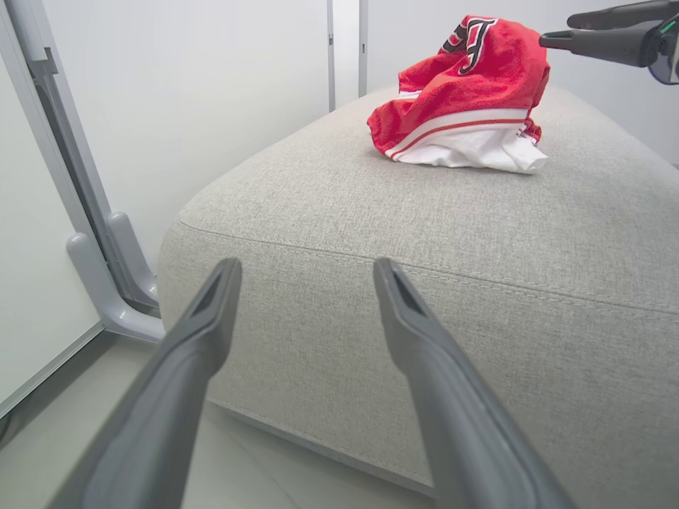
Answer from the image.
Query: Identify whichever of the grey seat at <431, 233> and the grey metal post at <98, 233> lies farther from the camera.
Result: It's the grey metal post.
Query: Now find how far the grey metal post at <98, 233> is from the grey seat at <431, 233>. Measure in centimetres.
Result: Somewhere around 56.5 cm.
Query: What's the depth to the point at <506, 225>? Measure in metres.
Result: About 0.265 m from the camera.
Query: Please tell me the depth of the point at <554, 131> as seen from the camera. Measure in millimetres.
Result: About 428 mm from the camera.
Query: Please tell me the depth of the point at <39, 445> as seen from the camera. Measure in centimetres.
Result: It's about 47.0 cm away.
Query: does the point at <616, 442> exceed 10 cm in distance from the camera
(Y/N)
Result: Y.
